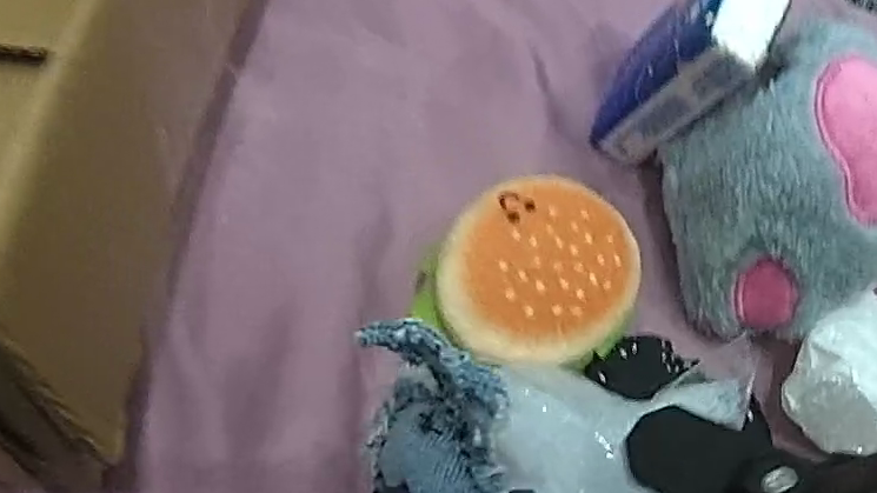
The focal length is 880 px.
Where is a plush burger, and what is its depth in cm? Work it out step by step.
Position in the image: (542, 271)
Edges: (455, 222), (621, 333)
Apparent size = √((621 − 455)² + (333 − 222)²) = 200 px
Real size ≈ 5.0 cm
Distance from the camera = focal length × real size / apparent size = 880 × 5.0 / 200 = 22.0 cm
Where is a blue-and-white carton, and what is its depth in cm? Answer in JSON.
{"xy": [695, 60], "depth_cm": 22.0}
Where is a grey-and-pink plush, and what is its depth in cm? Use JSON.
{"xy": [812, 188], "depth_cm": 21.2}
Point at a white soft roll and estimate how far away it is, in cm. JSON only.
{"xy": [848, 375], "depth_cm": 22.0}
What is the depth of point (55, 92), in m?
0.12
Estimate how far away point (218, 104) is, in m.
0.24
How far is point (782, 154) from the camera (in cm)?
21.1
